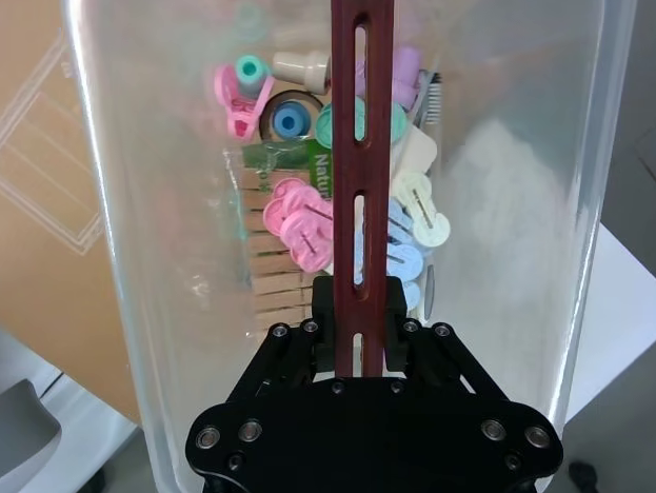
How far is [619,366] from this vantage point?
461 mm

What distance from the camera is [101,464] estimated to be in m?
0.815

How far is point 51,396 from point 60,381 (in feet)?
0.104

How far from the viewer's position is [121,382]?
19.16 inches

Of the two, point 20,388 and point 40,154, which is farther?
point 20,388

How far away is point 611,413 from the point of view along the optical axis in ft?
3.465

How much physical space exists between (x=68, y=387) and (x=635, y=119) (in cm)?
132.9

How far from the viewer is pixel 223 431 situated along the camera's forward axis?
0.358ft

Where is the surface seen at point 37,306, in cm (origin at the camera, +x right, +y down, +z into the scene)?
(-33.1, 6.8, 46.7)

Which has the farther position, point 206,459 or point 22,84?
point 22,84

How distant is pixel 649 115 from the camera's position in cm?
100.2

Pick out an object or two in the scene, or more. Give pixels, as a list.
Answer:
- slotted handle (361,120)

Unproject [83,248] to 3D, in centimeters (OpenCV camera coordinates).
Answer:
(-27.2, 0.2, 45.7)

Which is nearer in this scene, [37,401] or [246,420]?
[246,420]

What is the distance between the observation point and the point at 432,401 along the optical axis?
0.115m

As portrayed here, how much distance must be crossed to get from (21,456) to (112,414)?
0.323 m

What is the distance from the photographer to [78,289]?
18.33 inches

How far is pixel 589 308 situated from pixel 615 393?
807 mm
